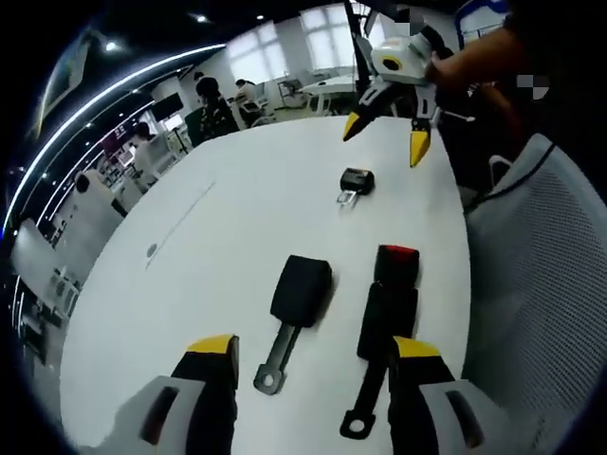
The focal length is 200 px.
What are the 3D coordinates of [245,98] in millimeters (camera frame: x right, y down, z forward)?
(-1369, -2910, 3168)

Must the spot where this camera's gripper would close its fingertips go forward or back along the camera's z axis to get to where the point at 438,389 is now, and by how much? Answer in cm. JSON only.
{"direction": "back", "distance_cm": 6.5}

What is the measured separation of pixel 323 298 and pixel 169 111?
3.81 m

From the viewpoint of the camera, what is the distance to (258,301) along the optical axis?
9.30 inches

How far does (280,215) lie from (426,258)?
232 mm

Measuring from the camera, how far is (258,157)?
1.684 feet

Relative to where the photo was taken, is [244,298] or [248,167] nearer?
[244,298]

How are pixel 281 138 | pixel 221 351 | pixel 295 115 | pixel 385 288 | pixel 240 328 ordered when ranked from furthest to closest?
pixel 295 115, pixel 281 138, pixel 240 328, pixel 385 288, pixel 221 351

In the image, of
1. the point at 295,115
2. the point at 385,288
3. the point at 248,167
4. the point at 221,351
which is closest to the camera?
the point at 221,351

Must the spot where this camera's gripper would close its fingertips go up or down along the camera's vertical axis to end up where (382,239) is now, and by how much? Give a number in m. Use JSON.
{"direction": "up", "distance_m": 0.061}

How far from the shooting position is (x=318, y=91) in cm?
154.6

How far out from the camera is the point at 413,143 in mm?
205

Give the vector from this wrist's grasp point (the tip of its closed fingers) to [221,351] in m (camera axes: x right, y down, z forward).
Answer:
(-0.047, -0.006, -0.037)

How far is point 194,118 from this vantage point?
1984mm

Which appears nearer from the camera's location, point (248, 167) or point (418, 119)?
point (418, 119)

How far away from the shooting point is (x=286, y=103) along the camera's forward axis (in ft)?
11.43

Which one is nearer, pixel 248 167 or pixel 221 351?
pixel 221 351

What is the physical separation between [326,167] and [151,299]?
1.441 ft

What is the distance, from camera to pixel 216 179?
1.624 feet

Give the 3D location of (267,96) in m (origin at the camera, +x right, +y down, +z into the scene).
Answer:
(-0.982, -3.195, 3.518)

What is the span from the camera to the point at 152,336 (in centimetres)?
22.5

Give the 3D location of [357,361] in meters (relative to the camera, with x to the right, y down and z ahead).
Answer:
(0.044, 0.119, 0.169)

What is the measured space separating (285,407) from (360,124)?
13.94 inches

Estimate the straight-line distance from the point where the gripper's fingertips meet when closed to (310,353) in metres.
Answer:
0.09

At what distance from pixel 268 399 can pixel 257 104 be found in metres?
4.38

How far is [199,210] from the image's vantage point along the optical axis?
0.41 metres

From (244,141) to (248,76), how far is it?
4.46 metres
